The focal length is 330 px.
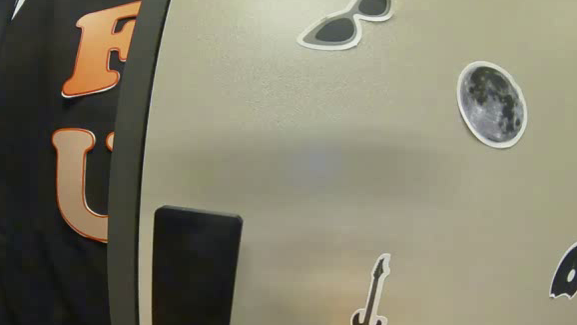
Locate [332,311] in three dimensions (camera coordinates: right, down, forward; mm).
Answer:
(23, 76, 134)

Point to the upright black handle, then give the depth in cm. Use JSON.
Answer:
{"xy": [194, 322], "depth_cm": 10.4}

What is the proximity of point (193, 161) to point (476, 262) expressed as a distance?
0.15 meters

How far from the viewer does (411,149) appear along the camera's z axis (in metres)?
0.14

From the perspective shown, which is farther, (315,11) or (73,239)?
(73,239)

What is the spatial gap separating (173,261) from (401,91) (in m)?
0.12

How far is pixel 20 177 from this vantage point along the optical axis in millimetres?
682

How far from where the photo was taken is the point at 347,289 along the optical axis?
0.443 feet

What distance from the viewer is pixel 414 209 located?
0.451ft

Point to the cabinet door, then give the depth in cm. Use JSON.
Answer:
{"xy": [388, 194], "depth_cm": 13.7}

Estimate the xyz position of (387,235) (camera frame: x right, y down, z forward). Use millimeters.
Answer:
(45, 35, 137)

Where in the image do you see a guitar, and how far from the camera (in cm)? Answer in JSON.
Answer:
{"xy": [370, 303], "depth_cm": 13.5}

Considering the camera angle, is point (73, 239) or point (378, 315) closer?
point (378, 315)

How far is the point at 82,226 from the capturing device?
681mm

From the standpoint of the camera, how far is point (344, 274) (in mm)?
135

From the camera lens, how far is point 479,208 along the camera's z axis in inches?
5.42

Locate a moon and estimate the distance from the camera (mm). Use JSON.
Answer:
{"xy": [491, 103], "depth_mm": 139}

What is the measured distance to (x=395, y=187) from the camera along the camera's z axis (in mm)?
137

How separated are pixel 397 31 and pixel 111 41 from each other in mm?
804

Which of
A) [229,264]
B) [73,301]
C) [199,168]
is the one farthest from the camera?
[73,301]

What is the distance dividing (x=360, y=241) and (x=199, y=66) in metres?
0.11
